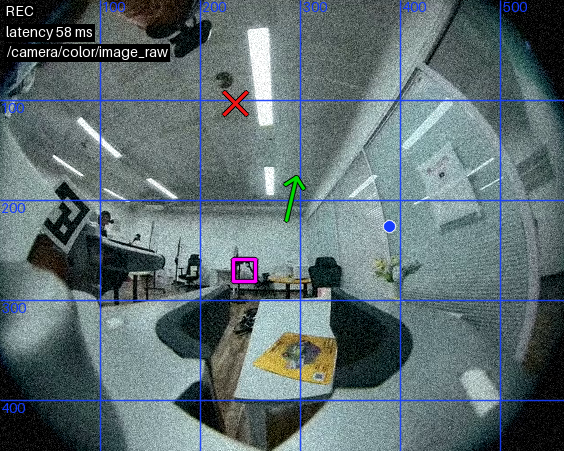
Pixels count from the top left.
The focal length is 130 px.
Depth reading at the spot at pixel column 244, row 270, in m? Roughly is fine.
The spot at pixel column 244, row 270 sits 4.1 m from the camera.

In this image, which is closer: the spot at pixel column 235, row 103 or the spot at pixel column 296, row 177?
In this photo, of the spot at pixel column 235, row 103 and the spot at pixel column 296, row 177, the one closer to the camera is the spot at pixel column 235, row 103.

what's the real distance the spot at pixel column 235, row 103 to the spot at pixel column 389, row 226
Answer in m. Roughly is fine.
The distance separating the spot at pixel column 235, row 103 and the spot at pixel column 389, row 226 is roughly 3.0 m.

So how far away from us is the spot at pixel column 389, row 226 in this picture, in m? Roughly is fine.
The spot at pixel column 389, row 226 has a depth from the camera of 1.1 m.

